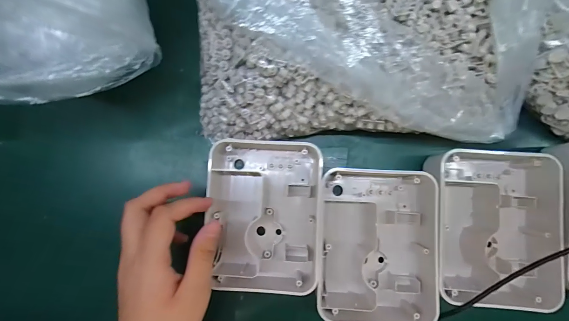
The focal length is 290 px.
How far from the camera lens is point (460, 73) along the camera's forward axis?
0.237 m

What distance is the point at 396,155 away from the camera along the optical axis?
288mm

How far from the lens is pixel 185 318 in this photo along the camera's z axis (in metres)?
0.199

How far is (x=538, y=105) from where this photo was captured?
0.866 feet

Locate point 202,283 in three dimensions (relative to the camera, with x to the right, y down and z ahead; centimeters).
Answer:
(-5.9, 8.9, 21.0)

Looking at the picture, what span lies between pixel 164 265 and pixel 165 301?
22 mm

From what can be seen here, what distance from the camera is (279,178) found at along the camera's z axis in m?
0.284

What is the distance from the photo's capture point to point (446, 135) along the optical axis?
245 millimetres

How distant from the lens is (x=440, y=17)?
245mm

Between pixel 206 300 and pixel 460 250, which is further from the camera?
pixel 460 250

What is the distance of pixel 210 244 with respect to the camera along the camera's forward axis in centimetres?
21.8

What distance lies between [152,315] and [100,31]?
18.8cm

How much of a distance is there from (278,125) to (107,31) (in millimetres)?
141

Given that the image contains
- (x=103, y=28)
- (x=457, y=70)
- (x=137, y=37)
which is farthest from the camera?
(x=457, y=70)

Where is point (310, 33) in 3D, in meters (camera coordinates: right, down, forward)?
(0.018, -0.089, 0.203)

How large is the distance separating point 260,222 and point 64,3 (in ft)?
0.710

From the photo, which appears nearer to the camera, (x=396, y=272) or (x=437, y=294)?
(x=437, y=294)

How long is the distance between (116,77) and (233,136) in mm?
109

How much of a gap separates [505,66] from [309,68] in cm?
16.2

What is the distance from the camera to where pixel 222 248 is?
27.8 cm

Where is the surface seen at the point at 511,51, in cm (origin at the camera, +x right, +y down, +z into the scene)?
(18.3, -8.8, 23.4)

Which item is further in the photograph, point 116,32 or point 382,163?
point 382,163

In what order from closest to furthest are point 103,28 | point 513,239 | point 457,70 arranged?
point 103,28 < point 457,70 < point 513,239
